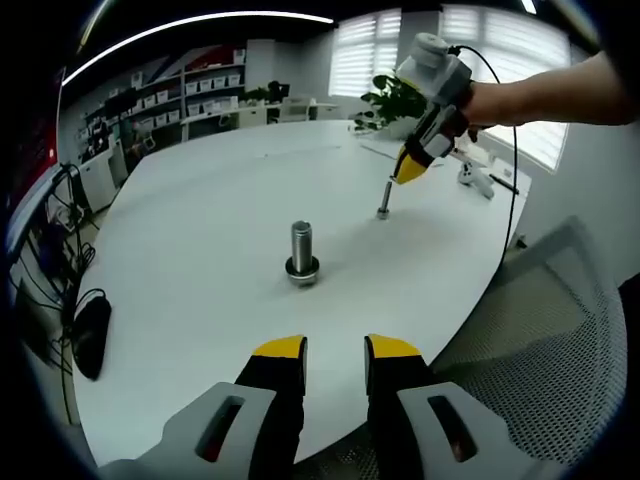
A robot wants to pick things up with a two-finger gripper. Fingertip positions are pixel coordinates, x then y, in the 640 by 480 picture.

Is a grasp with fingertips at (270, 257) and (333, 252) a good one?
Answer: Yes

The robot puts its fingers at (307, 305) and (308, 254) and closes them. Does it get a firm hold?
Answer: No

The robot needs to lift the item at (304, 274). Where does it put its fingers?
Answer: [[283, 251], [320, 254]]

